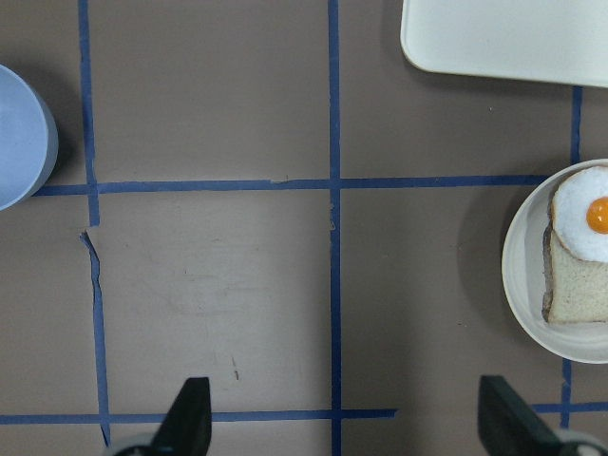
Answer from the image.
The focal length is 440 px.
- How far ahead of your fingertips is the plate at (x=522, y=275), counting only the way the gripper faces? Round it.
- About 11 in.
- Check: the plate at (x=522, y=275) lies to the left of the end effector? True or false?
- False.
